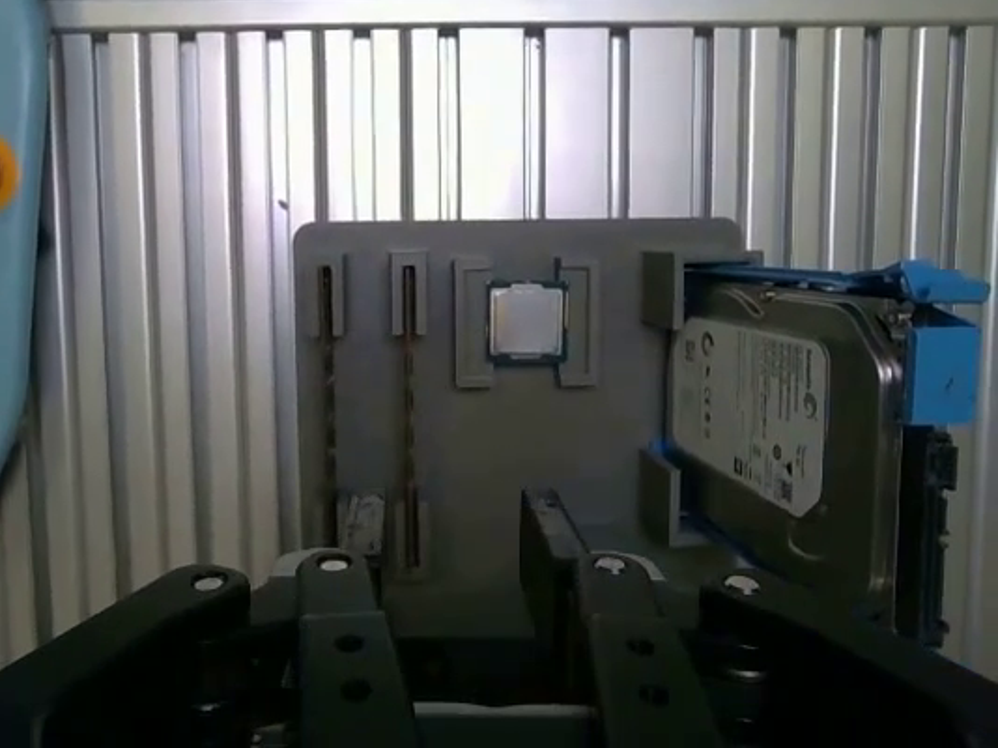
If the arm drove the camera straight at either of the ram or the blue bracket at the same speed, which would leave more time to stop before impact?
the ram
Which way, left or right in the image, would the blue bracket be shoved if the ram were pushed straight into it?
right
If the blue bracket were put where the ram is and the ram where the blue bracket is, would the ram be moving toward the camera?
yes
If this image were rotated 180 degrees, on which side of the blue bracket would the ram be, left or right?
right
